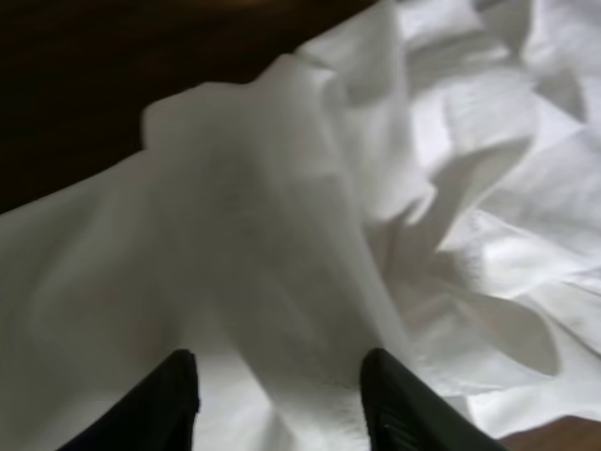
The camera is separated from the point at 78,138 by 12 cm.
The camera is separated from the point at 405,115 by 11 cm.
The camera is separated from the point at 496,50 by 13 cm.
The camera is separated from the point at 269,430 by 12 cm.
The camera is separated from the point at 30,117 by 12 cm.
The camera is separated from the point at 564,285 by 16 cm.
